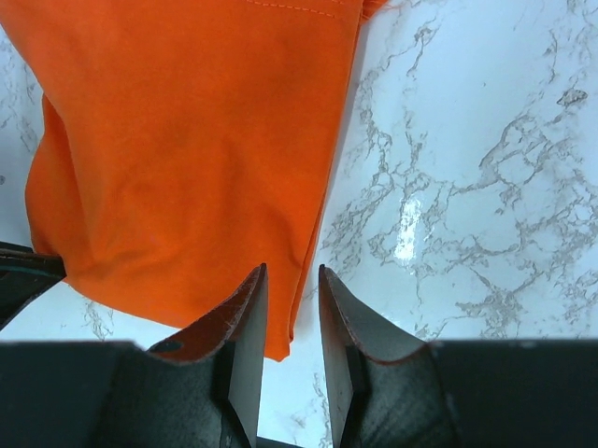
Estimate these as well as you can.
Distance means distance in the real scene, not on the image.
<question>Distance from pixel <110, 16> to pixel <288, 68>?</question>
<answer>9.3 cm</answer>
<question>Range to pixel <501, 49>?</question>
<answer>18.1 cm</answer>
<question>What is the distance between pixel <297, 253> and pixel <184, 234>, measured point to point?</question>
<answer>6.2 cm</answer>
<question>What's the camera's distance to pixel <110, 16>?</question>
<answer>18.2 cm</answer>
<question>Give an estimate of the distance between pixel <567, 329> and pixel <38, 21>.</question>
<answer>32.3 cm</answer>
<question>What's the distance to pixel <297, 253> from the camera position?</question>
<answer>20.2 cm</answer>
